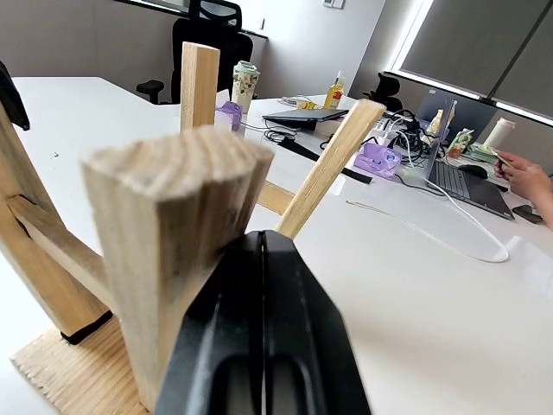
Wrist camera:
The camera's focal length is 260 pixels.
Which of the spot at pixel (x=506, y=370) and the spot at pixel (x=542, y=207) is at the front, depth-wise? Use a full sentence. -> Of the spot at pixel (x=506, y=370) and the spot at pixel (x=542, y=207), the shallower in depth is the spot at pixel (x=506, y=370).
farther from camera: the spot at pixel (x=116, y=204) than the spot at pixel (x=492, y=326)? -> no
camera to the spot at pixel (x=432, y=252) distance pls
Use inches. Round it. Use a full sentence. -> From the viewpoint of this photo, the spot at pixel (x=432, y=252) is 19 inches away.
How far into the scene is the spot at pixel (x=297, y=140), counting from the camera in inches? Round it. Use a full sentence. -> Relative to the camera, the spot at pixel (x=297, y=140) sits at a depth of 33 inches.
For this image, determine the depth of the spot at pixel (x=52, y=359). Use inches. Round it. Use a full sentence. -> From the viewpoint of this photo, the spot at pixel (x=52, y=359) is 8 inches away.
Checking: how far is the spot at pixel (x=116, y=204) from the spot at pixel (x=432, y=252) in inches? Round it. Use a full sentence. -> The straight-line distance between the spot at pixel (x=116, y=204) and the spot at pixel (x=432, y=252) is 21 inches.
Could you tell me how far apart the spot at pixel (x=492, y=326) and the spot at pixel (x=542, y=207) really are in inches? Round it. Use a full sentence. -> The spot at pixel (x=542, y=207) lies at a distance from the spot at pixel (x=492, y=326) of about 26 inches.
